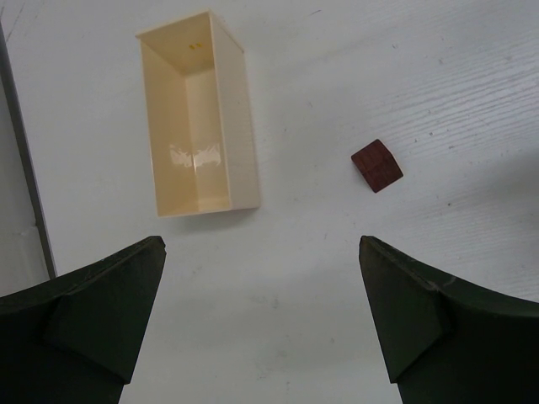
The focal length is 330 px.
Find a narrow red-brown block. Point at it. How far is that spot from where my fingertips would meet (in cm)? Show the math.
Where the fingertips would meet: at (258, 242), depth ≈ 14.9 cm
Narrow red-brown block: at (375, 162), depth ≈ 28.2 cm
Ahead = object depth − fingertip depth = 28.2 − 14.9 = 13.3 cm
Right of the fingertips ≈ 9.4 cm
Down from the fingertips ≈ -5.5 cm
Total distance = √(ahead² + right² + down²) = √(13.3² + 9.4² + (-5.5)²) = 17.2 cm
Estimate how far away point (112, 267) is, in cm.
10.6
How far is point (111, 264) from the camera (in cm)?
10.7
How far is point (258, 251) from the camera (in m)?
0.335
